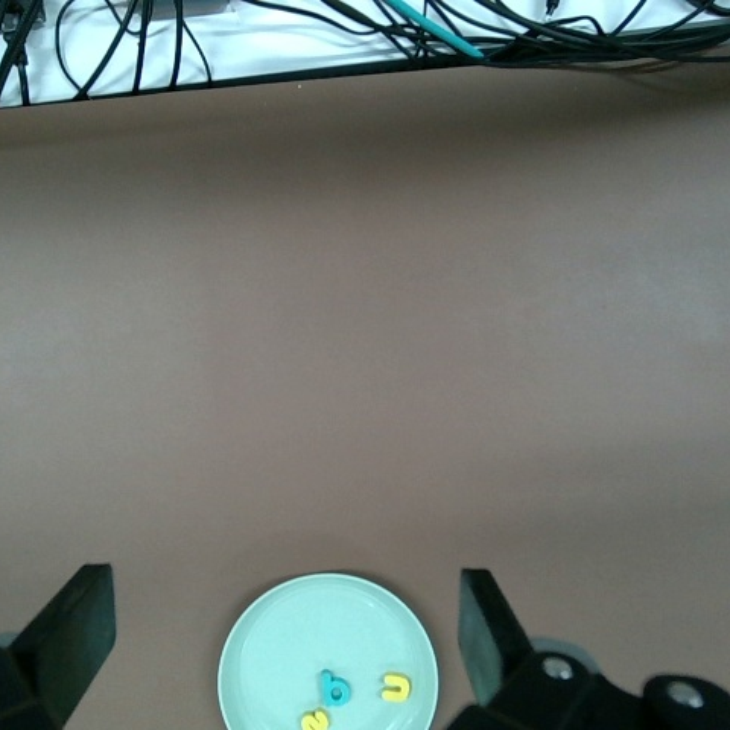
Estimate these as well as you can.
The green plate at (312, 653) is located 43.6 centimetres from the end effector's fingertips.
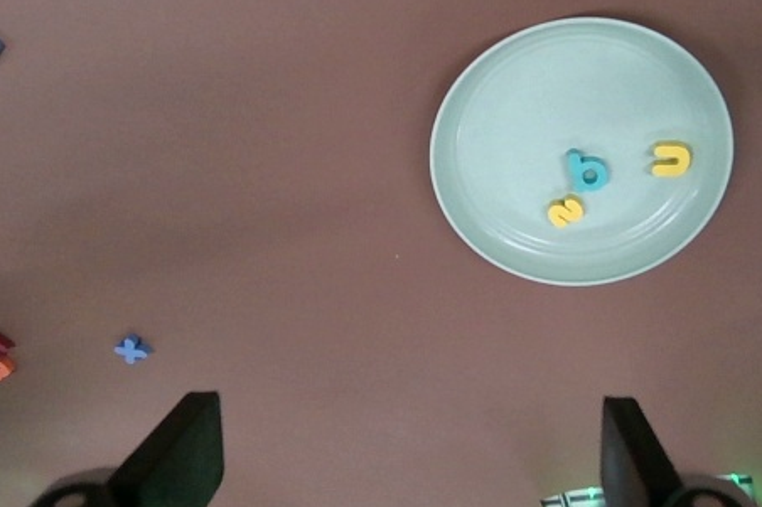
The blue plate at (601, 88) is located 30.6 centimetres from the end effector's fingertips.
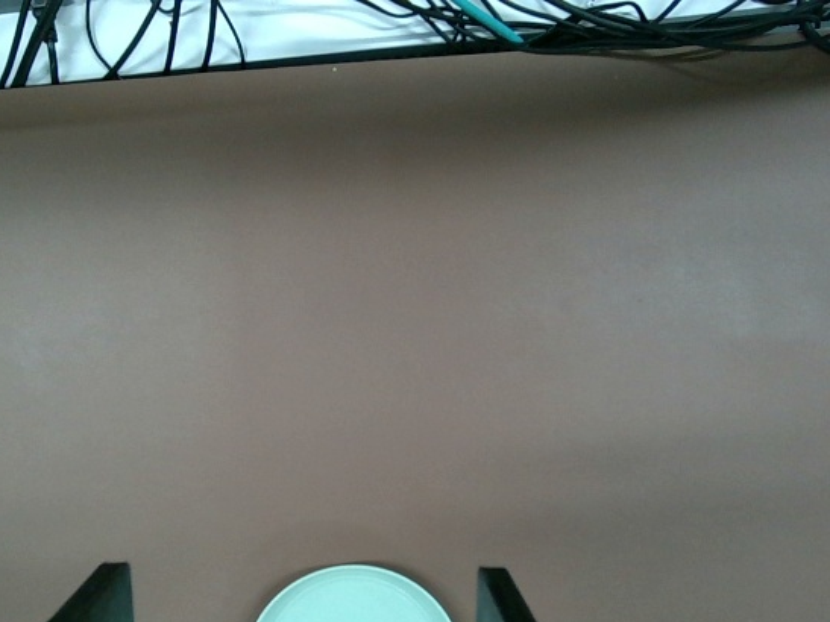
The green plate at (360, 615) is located 41.6 centimetres from the end effector's fingertips.
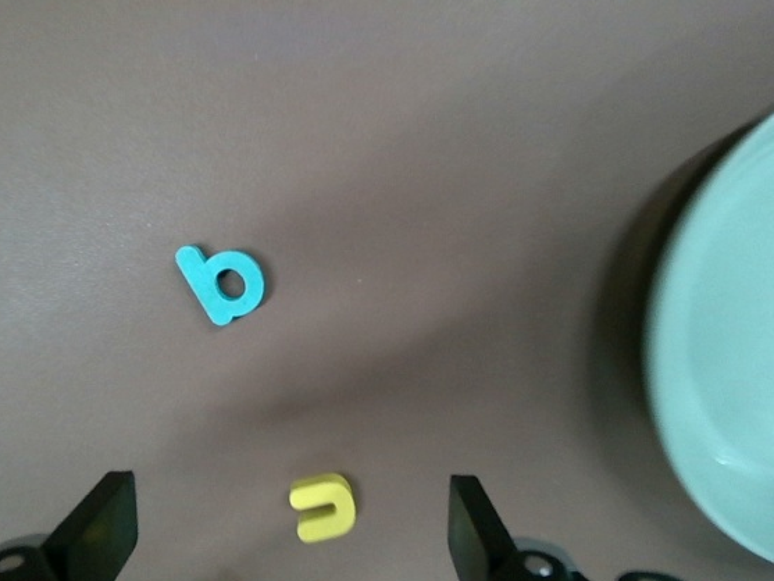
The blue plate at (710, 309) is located 17.7 centimetres from the end effector's fingertips.
